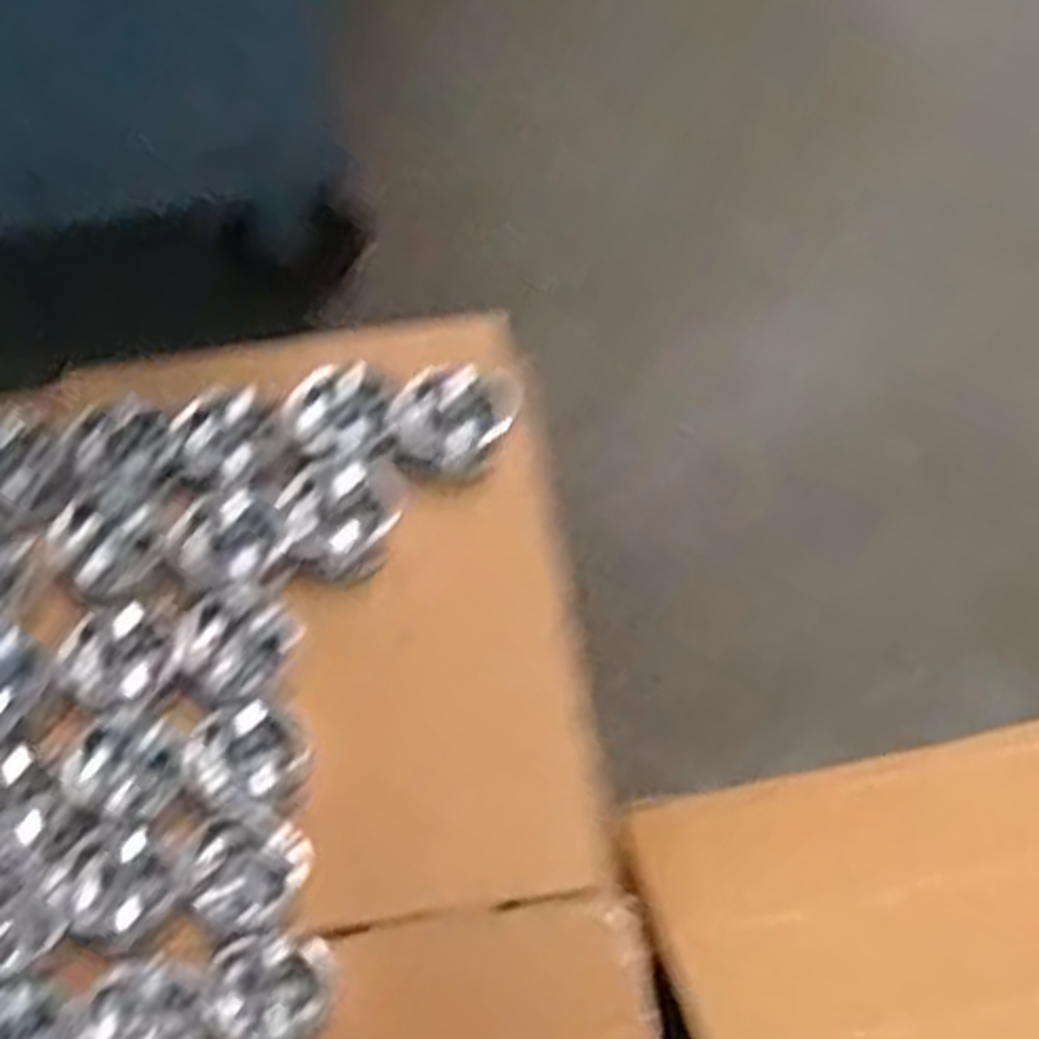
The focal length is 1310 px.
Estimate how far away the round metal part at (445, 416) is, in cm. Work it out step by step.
Opposite edges: (385, 420), (515, 420)
True size ~ 10.4 cm
Size in the image = 515 - 385 = 130 px
Depth = focal length * true size / size in the image = 1310 * 10.4 / 130 = 104.8 cm
